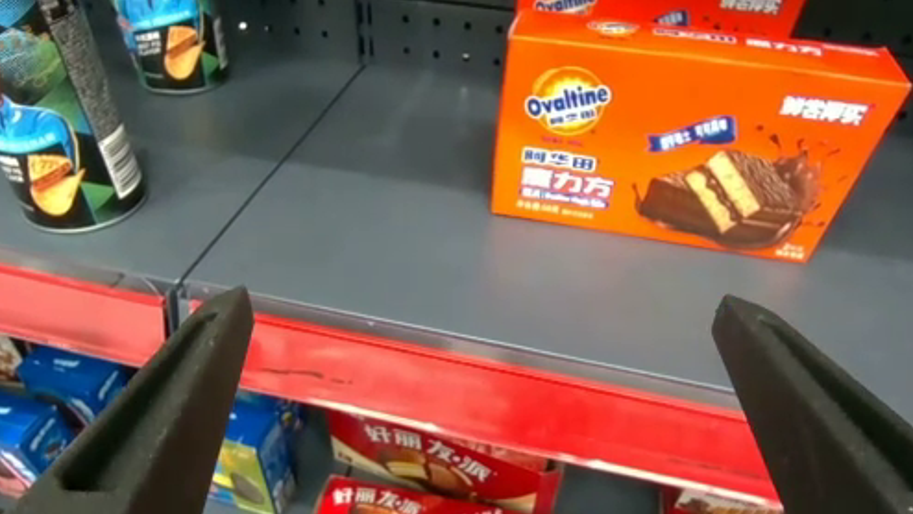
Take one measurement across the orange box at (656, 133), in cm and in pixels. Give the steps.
Real size ≈ 17.3 cm
Edge pixels: (502, 115), (865, 159)
Size in pixels = √((865 - 502)² + (159 - 115)²) = 366 px
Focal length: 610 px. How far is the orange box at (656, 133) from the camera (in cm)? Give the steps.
Depth = focal length · real size / size in pixels = 610 · 17.3 / 366 = 28.8 cm
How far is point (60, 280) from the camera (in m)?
0.31
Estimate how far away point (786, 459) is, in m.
0.10
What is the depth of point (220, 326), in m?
0.11
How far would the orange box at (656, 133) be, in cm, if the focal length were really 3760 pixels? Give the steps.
Depth = focal length · real size / size in pixels = 3760 · 17.3 / 366 = 177.7 cm
